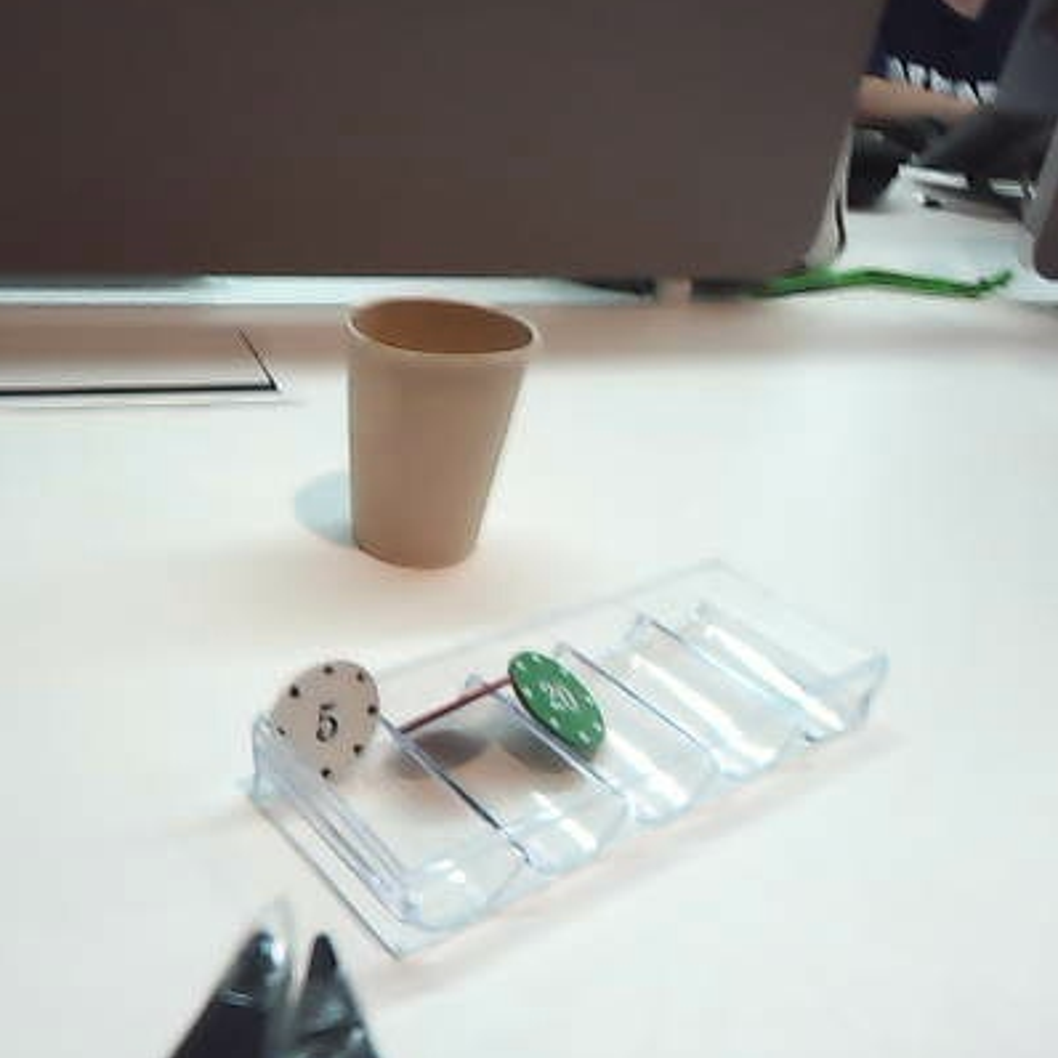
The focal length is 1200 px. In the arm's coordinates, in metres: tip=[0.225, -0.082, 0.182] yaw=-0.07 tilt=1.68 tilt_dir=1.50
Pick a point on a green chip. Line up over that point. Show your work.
Green chip: pixel (559, 700)
Spot straight below the gripper: below the picture
Error right in the picture ~ 0.065 m
Error up in the picture ~ 0.253 m
Picture right, in the arm's axes = (cos(yaw), sin(yaw)) = (cos(-0.07), sin(-0.07)) = (0.998, -0.070)
Picture up, in the arm's axes = (-sin(yaw), cos(yaw)) = (0.070, 0.998)
Move = error right * picture right + error up * picture up = 0.065 * (0.998, -0.070) + 0.253 * (0.070, 0.998) = (0.083, 0.248) m
New position = tip + move = (0.225, -0.082) + (0.083, 0.248) = (0.308, 0.166) m
Distance to move = sqrt(0.083**2 + 0.248**2) = 0.262 m
Lined up to begin with (within 0.02 m)? 0.262 >= 0.02, so no
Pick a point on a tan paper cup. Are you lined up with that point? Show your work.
Tan paper cup: pixel (434, 429)
Spot straight below the gripper: below the picture
Error right in the picture ~ 0.025 m
Error up in the picture ~ 0.346 m
Picture right, in the arm's axes = (cos(yaw), sin(yaw)) = (cos(-0.07), sin(-0.07)) = (0.998, -0.070)
Picture up, in the arm's axes = (-sin(yaw), cos(yaw)) = (0.070, 0.998)
Move = error right * picture right + error up * picture up = 0.025 * (0.998, -0.070) + 0.346 * (0.070, 0.998) = (0.049, 0.344) m
New position = tip + move = (0.225, -0.082) + (0.049, 0.344) = (0.274, 0.262) m
Distance to move = sqrt(0.049**2 + 0.344**2) = 0.347 m
Lined up (within 0.02 m)? 0.347 >= 0.02, so no
